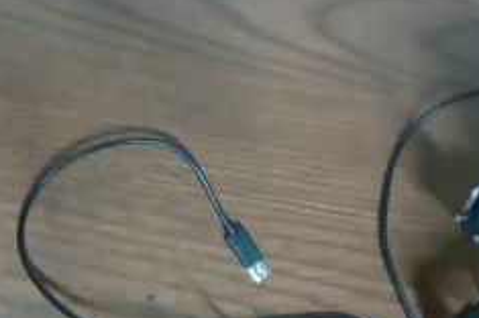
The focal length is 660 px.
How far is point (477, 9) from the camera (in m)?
0.592
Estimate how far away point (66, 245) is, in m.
0.440
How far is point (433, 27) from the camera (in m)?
0.573
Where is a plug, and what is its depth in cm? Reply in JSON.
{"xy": [245, 249], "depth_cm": 46.9}
